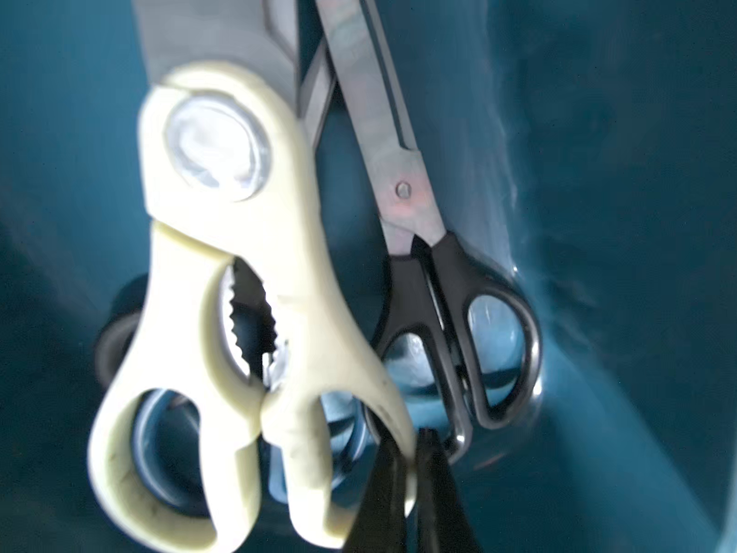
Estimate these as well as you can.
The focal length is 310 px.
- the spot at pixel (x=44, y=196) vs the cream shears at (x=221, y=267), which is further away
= spot at pixel (x=44, y=196)
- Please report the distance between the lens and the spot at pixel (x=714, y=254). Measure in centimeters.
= 4.4
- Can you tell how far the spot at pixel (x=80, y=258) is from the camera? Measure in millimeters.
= 104
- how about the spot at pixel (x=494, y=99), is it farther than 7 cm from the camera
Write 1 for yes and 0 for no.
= 1
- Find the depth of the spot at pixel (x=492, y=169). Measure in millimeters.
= 93
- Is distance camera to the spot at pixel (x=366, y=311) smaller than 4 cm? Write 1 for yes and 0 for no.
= 0
